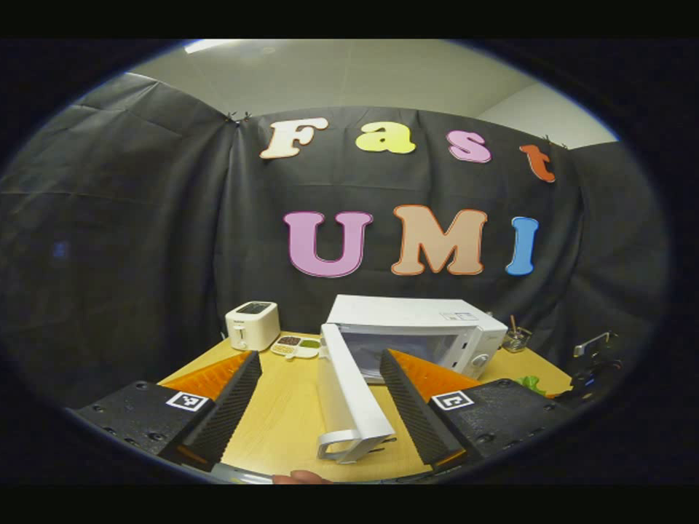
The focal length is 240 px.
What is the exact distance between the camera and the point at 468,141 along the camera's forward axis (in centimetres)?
71.0

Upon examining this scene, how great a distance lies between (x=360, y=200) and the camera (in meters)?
0.769

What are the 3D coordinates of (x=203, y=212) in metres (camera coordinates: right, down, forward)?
(-0.553, -0.224, 0.745)

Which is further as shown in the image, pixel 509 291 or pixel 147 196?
pixel 509 291

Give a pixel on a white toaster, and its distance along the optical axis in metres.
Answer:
[253,326], 0.607 metres

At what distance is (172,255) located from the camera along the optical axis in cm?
63.1

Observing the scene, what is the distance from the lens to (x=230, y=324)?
60.2 cm

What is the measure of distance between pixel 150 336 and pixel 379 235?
89.9cm

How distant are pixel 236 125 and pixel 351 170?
61.7 cm

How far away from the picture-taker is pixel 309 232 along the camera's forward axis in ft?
2.584

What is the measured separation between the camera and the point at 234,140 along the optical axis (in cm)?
76.6

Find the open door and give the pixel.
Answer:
(344, 394)

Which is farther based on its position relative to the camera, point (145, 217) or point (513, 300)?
point (513, 300)

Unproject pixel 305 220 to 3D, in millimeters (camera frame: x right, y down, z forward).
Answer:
(-151, -163, 784)

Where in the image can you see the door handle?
(339, 444)

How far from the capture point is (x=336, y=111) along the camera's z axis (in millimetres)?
728

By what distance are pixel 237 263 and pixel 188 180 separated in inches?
16.34

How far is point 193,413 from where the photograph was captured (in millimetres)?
52

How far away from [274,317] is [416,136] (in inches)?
35.92
